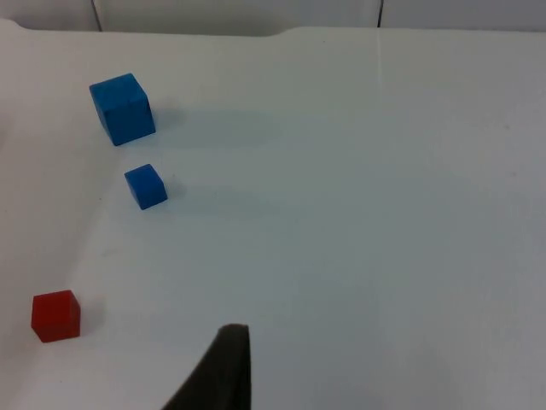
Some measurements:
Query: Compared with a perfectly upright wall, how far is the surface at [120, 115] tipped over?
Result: 6°
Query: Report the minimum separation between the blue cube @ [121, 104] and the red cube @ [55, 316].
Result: 200 mm
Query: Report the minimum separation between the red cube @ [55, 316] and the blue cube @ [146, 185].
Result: 116 mm
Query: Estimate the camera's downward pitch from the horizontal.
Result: 48°
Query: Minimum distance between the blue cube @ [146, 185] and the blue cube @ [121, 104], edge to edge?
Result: 70 mm
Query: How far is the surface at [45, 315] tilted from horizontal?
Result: 2°
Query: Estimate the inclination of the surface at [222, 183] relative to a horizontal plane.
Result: 0°
